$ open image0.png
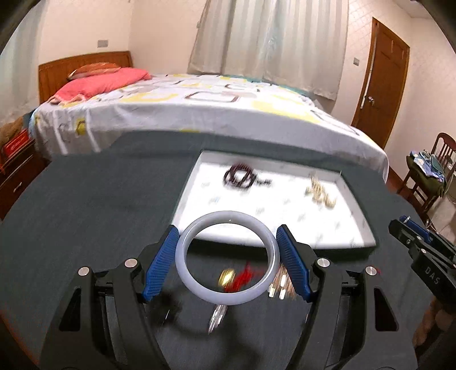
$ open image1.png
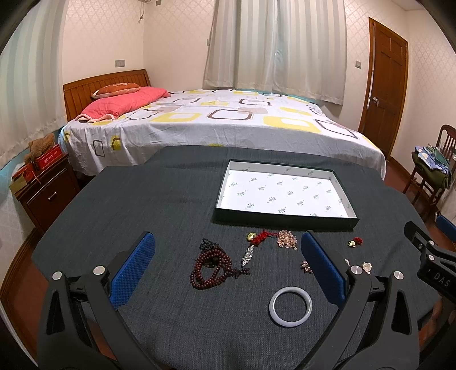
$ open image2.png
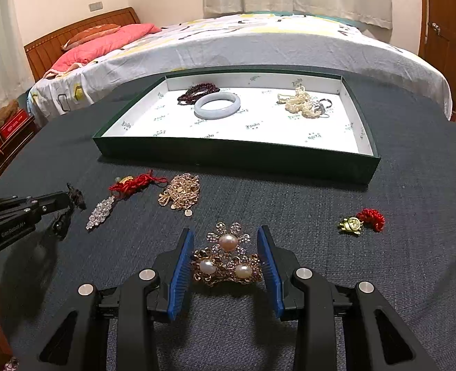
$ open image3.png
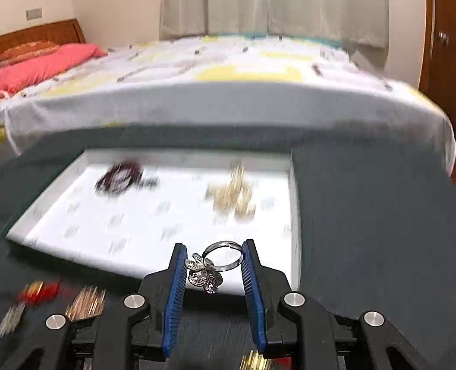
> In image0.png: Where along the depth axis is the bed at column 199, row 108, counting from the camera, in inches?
Close to 21.1 inches.
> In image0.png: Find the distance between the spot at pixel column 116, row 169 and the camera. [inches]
About 12.6 inches from the camera.
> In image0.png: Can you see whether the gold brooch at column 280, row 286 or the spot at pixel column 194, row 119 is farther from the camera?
The spot at pixel column 194, row 119 is deeper.
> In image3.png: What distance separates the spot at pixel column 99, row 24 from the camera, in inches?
The camera is 69.2 inches from the spot at pixel column 99, row 24.
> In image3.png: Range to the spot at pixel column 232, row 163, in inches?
14.3 inches from the camera.
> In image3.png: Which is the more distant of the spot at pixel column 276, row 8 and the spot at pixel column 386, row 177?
The farther one is the spot at pixel column 276, row 8.
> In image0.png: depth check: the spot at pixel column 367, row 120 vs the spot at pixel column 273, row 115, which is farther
The farther one is the spot at pixel column 367, row 120.
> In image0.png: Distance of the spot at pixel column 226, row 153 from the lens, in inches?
Maybe 14.2 inches.
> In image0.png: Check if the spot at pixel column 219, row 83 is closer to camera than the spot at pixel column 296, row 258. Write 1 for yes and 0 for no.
0
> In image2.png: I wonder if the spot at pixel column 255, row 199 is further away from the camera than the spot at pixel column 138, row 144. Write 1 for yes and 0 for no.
0
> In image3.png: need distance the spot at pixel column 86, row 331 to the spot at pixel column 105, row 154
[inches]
roughly 14.8 inches
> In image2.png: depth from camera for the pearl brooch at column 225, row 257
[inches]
Roughly 4.8 inches.
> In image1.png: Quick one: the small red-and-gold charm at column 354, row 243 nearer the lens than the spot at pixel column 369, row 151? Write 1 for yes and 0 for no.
1
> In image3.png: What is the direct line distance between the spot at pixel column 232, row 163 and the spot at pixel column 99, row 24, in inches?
It's about 87.5 inches.
